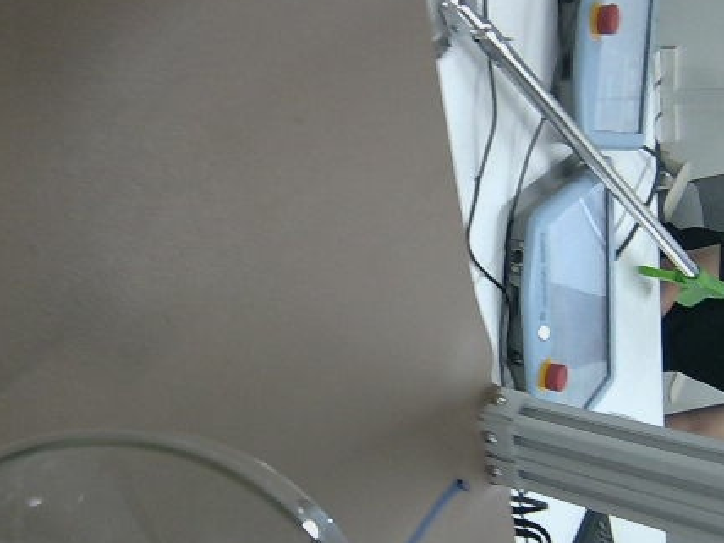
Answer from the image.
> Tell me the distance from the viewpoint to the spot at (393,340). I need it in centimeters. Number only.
41.8
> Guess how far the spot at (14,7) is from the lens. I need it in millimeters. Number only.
229
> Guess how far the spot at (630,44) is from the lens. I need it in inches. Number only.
34.6
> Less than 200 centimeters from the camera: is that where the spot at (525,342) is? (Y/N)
Y
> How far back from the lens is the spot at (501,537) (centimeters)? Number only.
56.3
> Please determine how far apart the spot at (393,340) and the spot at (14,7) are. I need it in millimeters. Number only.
251
